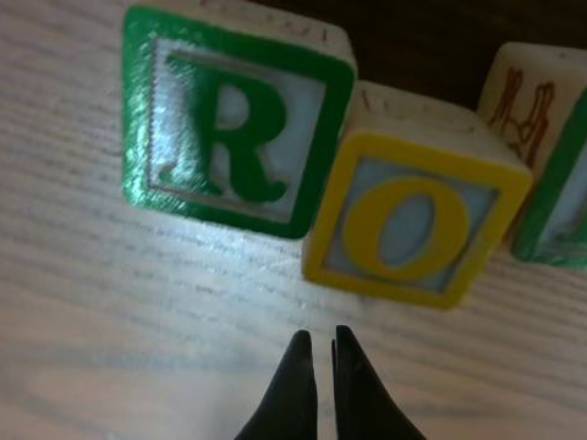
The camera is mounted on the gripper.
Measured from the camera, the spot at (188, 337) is 12.6 cm away.
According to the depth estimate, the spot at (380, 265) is 6.5 cm from the camera.
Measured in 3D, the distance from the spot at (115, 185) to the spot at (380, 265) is 6.8 cm.
